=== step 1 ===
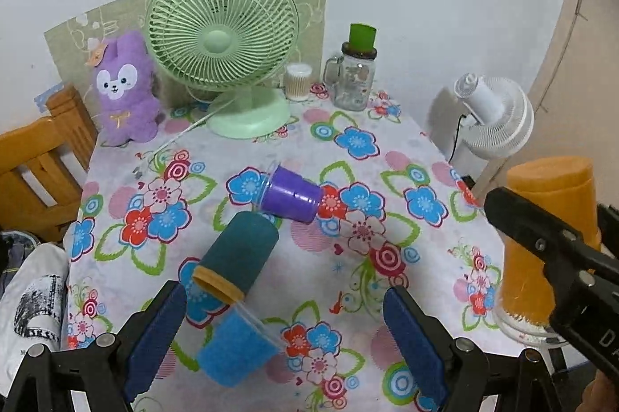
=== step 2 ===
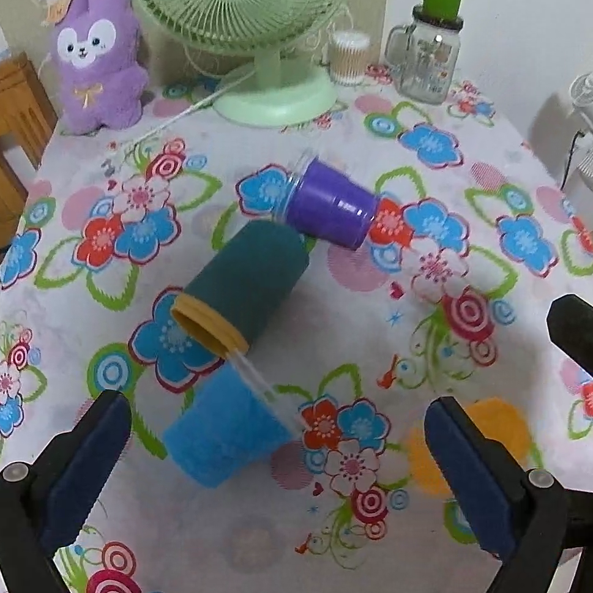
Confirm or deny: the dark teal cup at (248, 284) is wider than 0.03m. yes
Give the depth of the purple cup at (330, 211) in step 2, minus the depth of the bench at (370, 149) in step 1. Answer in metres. -0.172m
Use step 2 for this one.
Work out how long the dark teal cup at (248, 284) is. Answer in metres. 0.120m
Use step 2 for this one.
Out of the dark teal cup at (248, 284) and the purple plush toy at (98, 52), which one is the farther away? the purple plush toy
